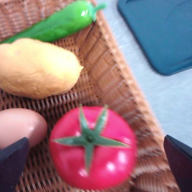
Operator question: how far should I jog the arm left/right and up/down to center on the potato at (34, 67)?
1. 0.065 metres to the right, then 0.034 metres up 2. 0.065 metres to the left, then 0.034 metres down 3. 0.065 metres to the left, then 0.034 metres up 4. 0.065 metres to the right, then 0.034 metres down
3
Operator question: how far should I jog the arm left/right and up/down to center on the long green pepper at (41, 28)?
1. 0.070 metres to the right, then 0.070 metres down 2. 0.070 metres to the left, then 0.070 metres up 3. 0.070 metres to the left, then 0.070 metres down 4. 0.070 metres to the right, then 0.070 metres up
2
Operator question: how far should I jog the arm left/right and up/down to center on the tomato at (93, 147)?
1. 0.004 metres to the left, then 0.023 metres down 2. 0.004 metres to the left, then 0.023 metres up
1
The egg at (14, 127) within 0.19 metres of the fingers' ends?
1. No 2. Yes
2
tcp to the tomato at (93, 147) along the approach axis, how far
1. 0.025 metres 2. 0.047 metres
1
